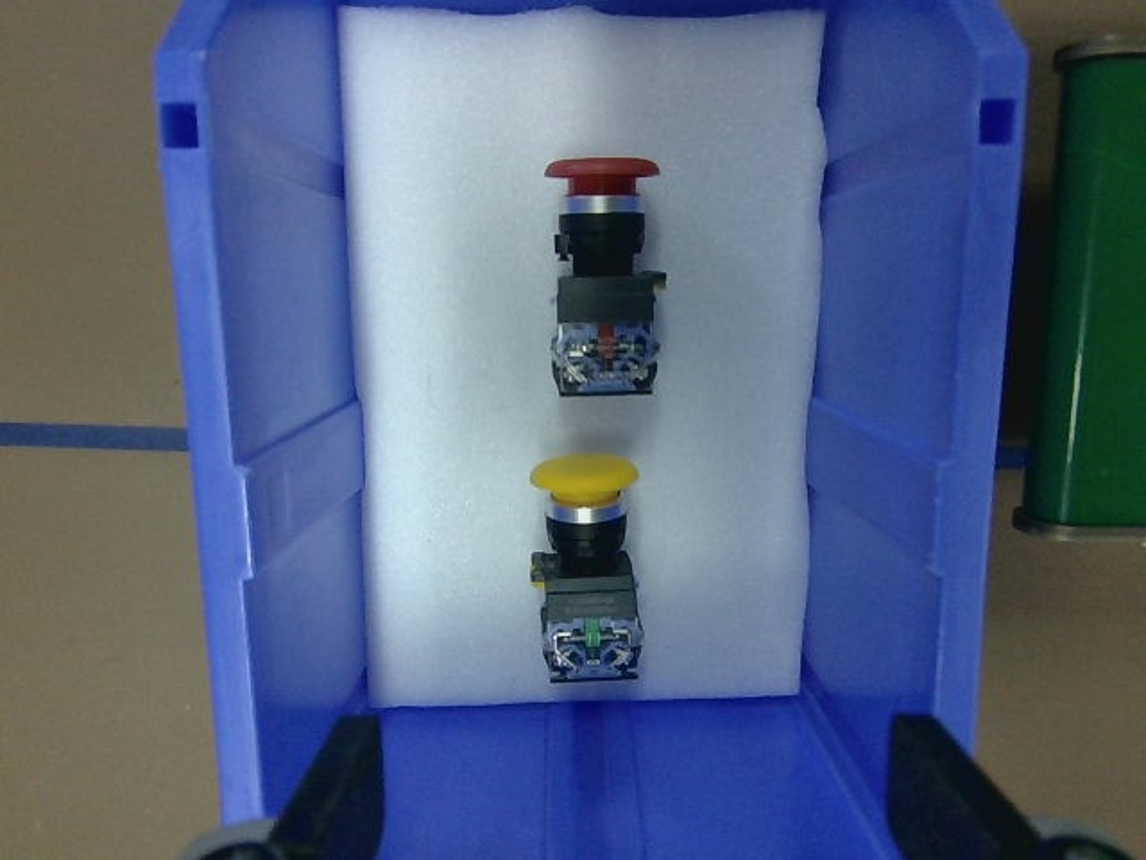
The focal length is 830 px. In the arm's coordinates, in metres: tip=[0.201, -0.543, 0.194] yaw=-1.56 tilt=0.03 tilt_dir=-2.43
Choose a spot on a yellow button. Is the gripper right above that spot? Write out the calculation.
Yellow button: at (579, 479)
Spot straight below the gripper: (609, 547)
Error right in the picture ≈ -0.010 m
Error up in the picture ≈ 0.025 m
Picture right, in the arm's axes = (cos(yaw), sin(yaw)) = (cos(-1.56), sin(-1.56)) = (0.011, -1.000)
Picture up, in the arm's axes = (-sin(yaw), cos(yaw)) = (1.000, 0.011)
Move = error right × picture right + error up × picture up = -0.010 × (0.011, -1.000) + 0.025 × (1.000, 0.011) = (0.025, 0.010) m
Goal = tip + move = (0.201, -0.543) + (0.025, 0.010) = (0.226, -0.533) m
Length of the move = √(0.025² + 0.010²) = 0.027 m
Lined up (within 0.02 m)? 0.027 ≥ 0.02, so no
